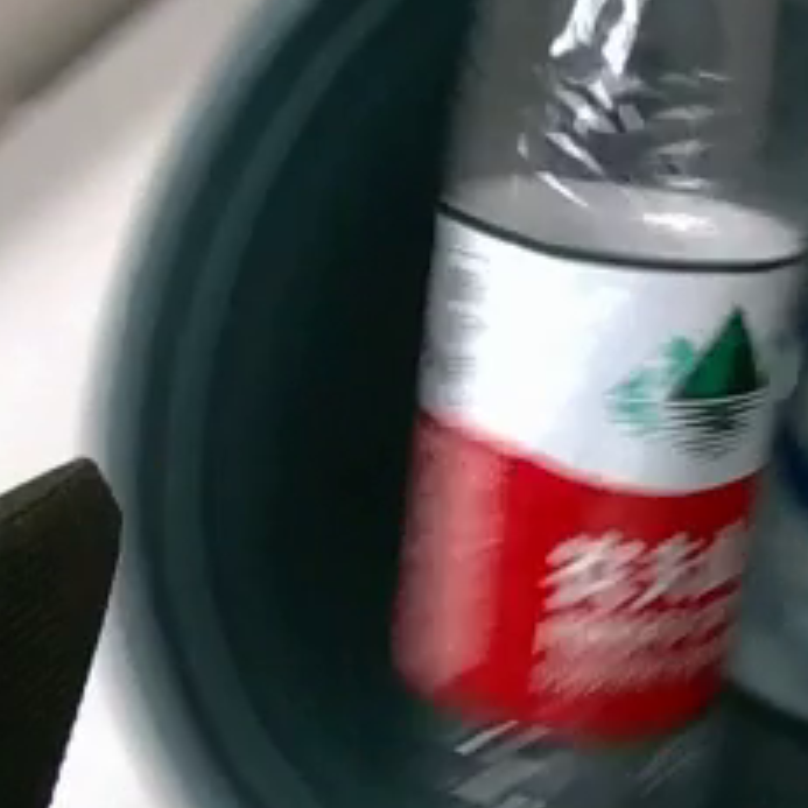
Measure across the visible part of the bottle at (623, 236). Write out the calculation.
Real span ≈ 6.3 cm
Endpoints: (443, 212), (803, 260)
Span in pixels = √((803 − 443)² + (260 − 212)²) = 363 px
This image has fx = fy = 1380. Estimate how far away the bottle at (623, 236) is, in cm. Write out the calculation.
Depth = focal length × real span / span in pixels = 1380 × 6.3 / 363 = 24.0 cm
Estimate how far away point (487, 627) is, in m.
0.244
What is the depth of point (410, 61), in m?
0.292
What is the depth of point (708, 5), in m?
0.228
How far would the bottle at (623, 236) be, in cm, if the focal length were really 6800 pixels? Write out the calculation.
Depth = focal length × real span / span in pixels = 6800 × 6.3 / 363 = 118.0 cm
